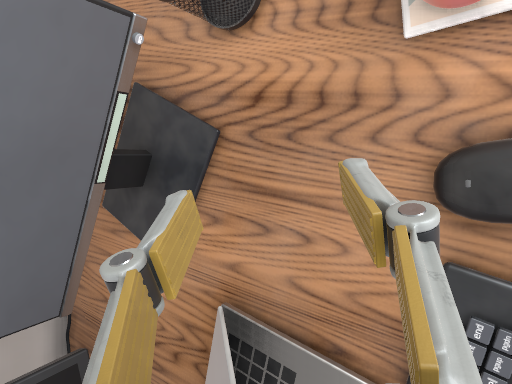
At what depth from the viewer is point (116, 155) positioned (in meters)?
0.434

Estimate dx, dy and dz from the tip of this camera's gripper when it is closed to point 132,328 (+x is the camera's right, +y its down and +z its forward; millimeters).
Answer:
(-42, 31, -68)

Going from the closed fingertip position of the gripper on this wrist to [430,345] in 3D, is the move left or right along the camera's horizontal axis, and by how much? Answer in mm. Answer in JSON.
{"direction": "right", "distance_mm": 30}

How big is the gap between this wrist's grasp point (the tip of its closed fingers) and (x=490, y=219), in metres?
0.185

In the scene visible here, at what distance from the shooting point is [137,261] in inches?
5.08

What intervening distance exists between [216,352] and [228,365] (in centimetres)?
7.0

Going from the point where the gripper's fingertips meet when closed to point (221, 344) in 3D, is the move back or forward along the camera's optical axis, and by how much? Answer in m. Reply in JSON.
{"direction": "forward", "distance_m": 0.200}

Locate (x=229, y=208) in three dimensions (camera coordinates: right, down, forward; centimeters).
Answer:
(-3.2, 2.0, 42.5)

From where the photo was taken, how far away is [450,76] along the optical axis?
0.946 feet

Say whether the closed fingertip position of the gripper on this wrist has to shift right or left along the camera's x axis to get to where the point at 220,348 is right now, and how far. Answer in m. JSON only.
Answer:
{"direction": "left", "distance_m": 0.043}

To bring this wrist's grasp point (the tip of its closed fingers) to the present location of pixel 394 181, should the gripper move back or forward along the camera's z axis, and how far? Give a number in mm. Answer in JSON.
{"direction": "forward", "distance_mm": 147}

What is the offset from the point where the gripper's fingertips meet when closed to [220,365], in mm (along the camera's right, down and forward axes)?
(-42, 168, 191)

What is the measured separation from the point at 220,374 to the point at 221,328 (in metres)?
0.045

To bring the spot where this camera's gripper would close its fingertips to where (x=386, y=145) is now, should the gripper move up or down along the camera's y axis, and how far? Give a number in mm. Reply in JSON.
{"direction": "up", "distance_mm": 51}

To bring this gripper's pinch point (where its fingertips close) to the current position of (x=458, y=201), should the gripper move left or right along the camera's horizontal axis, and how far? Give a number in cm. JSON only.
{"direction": "right", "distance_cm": 14.5}

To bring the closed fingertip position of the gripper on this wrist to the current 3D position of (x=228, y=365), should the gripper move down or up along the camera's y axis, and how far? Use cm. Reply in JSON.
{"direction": "down", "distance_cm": 15.2}

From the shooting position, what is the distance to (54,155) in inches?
13.16

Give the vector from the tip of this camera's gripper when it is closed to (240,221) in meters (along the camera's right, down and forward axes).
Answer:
(-0.024, 0.026, 0.246)

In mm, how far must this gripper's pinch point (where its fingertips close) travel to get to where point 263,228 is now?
231
